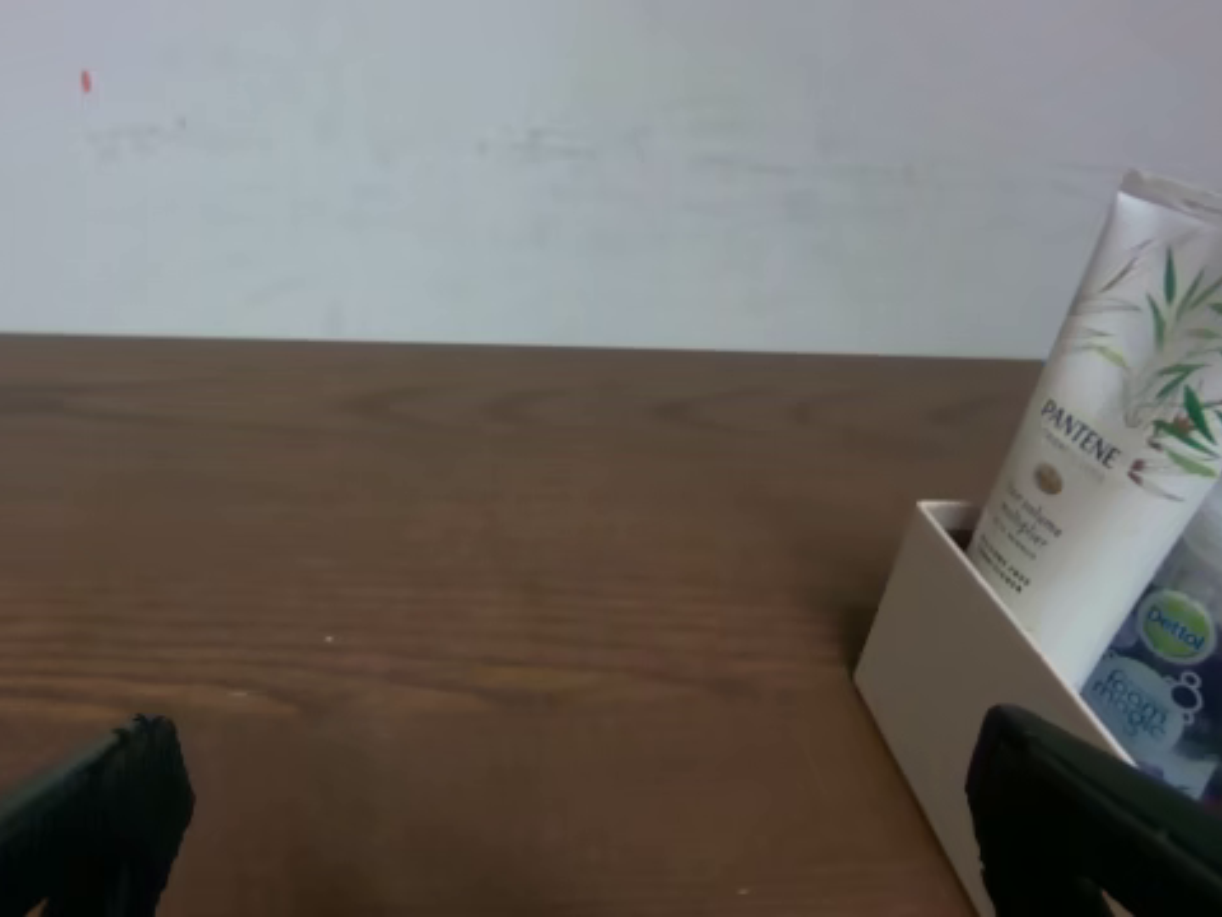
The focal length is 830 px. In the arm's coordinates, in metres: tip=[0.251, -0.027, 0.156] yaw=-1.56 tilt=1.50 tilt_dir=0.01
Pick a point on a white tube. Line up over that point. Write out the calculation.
White tube: at (1218, 281)
Spot straight below the gripper: below the image
Gap right in the image ≈ 0.170 m
Gap up in the image ≈ 0.143 m
Image right, in the arm's axes = (cos(yaw), sin(yaw)) = (cos(-1.56), sin(-1.56)) = (0.011, -1.000)
Image up, in the arm's axes = (-sin(yaw), cos(yaw)) = (1.000, 0.011)
Move = gap right × image right + gap up × image up = 0.170 × (0.011, -1.000) + 0.143 × (1.000, 0.011) = (0.145, -0.168) m
Goal = tip + move = (0.251, -0.027) + (0.145, -0.168) = (0.396, -0.195) m
Length of the move = √(0.145² + (-0.168)²) = 0.222 m
Lined up to begin with (within 0.02 m)? 0.222 ≥ 0.02, so no
